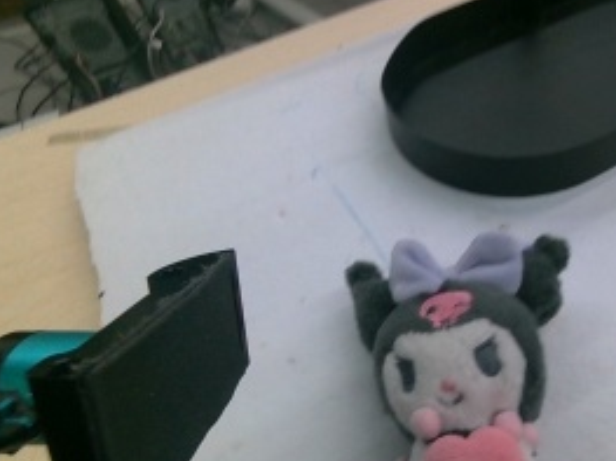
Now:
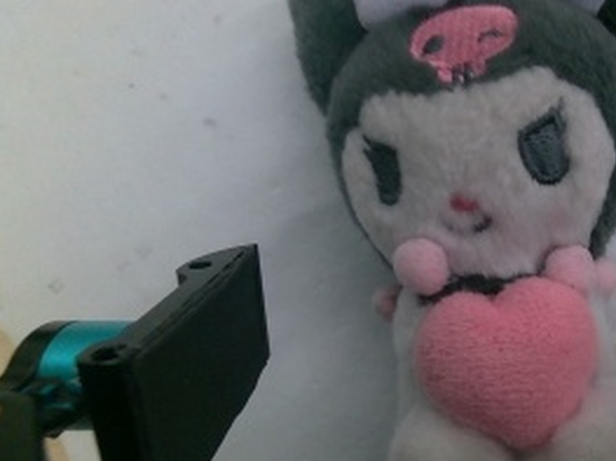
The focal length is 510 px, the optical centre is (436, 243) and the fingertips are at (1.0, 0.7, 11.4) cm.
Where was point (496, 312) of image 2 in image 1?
[465, 441]
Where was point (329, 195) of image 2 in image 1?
[365, 404]
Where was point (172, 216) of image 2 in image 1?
[259, 421]
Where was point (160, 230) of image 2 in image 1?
[251, 431]
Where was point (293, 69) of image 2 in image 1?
[350, 326]
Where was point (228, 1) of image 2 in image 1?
[309, 289]
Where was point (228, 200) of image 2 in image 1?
[299, 409]
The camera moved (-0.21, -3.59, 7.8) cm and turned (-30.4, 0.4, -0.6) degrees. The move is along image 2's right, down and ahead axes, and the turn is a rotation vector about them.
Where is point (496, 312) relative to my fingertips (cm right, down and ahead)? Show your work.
In image 1: (465, 441)
Lens distortion: small
Without the rotation = (465, 441) rotated by (30.4, -0.4, 0.6) degrees = (459, 161)
Parallax in y = 161 − 312 = -151 px
Pixels from centre = 161 − 243 = -82 px
Depth = (focal length × move down − pixels from centre × move ahead) ÷ parallax = (510 × (-3.59) − (-82) × 7.8) ÷ (-151) = (-1830.9 − (-639.6)) ÷ (-151) = -1191.3 ÷ (-151) = 7.9 cm
Right of the camera = (x − centre x) × depth ÷ focal length = (496 − 436) × 7.9 ÷ 510 = 0.9 cm
Down from the camera = (y − centre y) × depth ÷ focal length = (312 − 243) × 7.9 ÷ 510 = 1.1 cm
Offset = (right, down, depth) − fingertips = (0.9, 1.1, 7.9) − (1.0, 0.7, 11.4) = (-0.1, 0.4, -3.5) cm
Is that point where the fingertips would close? maybe
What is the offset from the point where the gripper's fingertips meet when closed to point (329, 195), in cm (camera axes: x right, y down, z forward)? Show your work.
In image 1: (365, 404)
Lens distortion: small
Without the rotation = (365, 404) rotated by (30.4, -0.4, 0.6) degrees = (363, 126)
Parallax in y = 126 − 195 = -69 px
Pixels from centre = 126 − 243 = -117 px
Depth = (focal length × move down − pixels from centre × move ahead) ÷ parallax = (510 × (-3.59) − (-117) × 7.8) ÷ (-69) = (-1830.9 − (-912.6)) ÷ (-69) = -918.3 ÷ (-69) = 13.3 cm
Right of the camera = (x − centre x) × depth ÷ focal length = (329 − 436) × 13.3 ÷ 510 = -2.8 cm
Down from the camera = (y − centre y) × depth ÷ focal length = (195 − 243) × 13.3 ÷ 510 = -1.3 cm
Offset = (right, down, depth) − fingertips = (-2.8, -1.3, 13.3) − (1.0, 0.7, 11.4) = (-3.8, -2.0, 1.9) cm
Is that point where the fingertips would close? no
